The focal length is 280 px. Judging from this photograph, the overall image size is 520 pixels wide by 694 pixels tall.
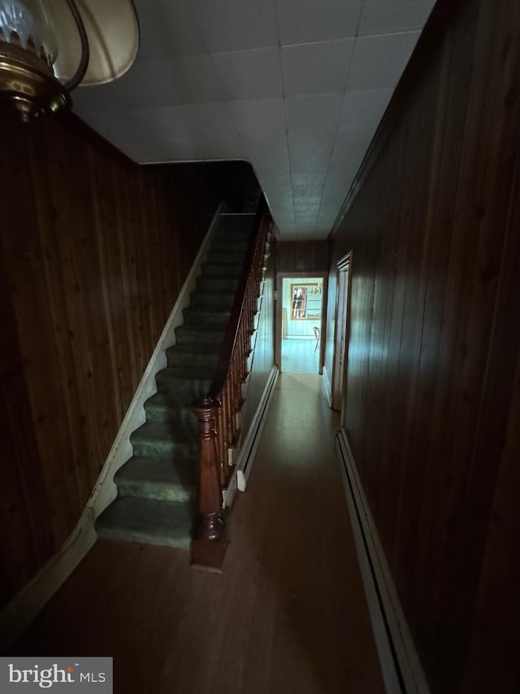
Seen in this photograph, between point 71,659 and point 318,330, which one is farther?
point 318,330

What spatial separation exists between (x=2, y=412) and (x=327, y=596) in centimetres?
178

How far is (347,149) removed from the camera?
180 centimetres

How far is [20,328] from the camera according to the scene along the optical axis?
1286 millimetres

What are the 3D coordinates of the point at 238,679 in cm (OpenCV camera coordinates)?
(-9, 136, 115)

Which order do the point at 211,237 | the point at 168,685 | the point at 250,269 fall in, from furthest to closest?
the point at 211,237
the point at 250,269
the point at 168,685

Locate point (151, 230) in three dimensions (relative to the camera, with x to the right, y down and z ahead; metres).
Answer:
(-0.94, -1.01, 2.45)

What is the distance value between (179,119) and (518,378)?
6.02 ft

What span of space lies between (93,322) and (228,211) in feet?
11.3

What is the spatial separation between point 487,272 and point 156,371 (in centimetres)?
241

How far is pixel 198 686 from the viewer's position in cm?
113

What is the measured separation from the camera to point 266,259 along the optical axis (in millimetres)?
3605

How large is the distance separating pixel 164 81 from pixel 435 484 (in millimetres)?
1932

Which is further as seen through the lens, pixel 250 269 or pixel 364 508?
pixel 250 269

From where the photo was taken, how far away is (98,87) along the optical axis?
1.25 meters

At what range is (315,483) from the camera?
2.34 m

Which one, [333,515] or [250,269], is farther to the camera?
[250,269]

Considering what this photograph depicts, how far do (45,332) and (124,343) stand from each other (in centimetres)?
70

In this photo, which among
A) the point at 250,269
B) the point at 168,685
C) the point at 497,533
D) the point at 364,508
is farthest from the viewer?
the point at 250,269

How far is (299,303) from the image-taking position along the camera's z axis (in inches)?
379

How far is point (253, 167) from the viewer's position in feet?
6.91

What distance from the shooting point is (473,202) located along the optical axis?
813 mm

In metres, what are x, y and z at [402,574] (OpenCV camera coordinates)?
(0.63, 1.01, 1.25)
